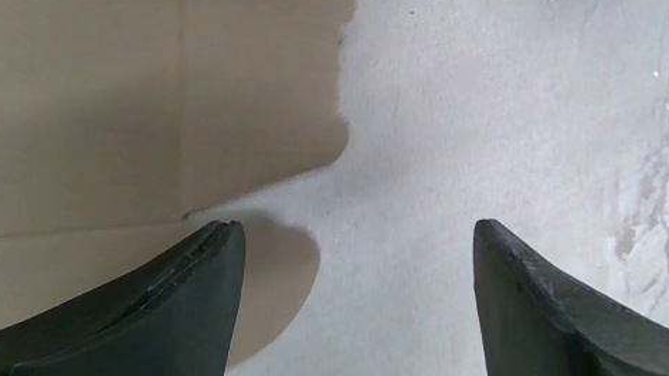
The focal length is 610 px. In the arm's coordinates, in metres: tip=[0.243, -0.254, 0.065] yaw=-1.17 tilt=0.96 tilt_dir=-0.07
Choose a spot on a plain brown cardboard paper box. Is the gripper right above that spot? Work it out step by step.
Plain brown cardboard paper box: pixel (58, 40)
Spot straight below the gripper: (271, 209)
Error right in the picture: about -0.060 m
Error up in the picture: about 0.049 m
Picture right, in the arm's axes = (cos(yaw), sin(yaw)) = (cos(-1.17), sin(-1.17)) = (0.390, -0.921)
Picture up, in the arm's axes = (-sin(yaw), cos(yaw)) = (0.921, 0.390)
Move = error right * picture right + error up * picture up = -0.060 * (0.390, -0.921) + 0.049 * (0.921, 0.390) = (0.022, 0.074) m
Target = tip + move = (0.243, -0.254) + (0.022, 0.074) = (0.265, -0.180) m
Length of the move = sqrt(0.022^2 + 0.074^2) = 0.077 m
Lined up (within 0.02 m)? 0.077 >= 0.02, so no
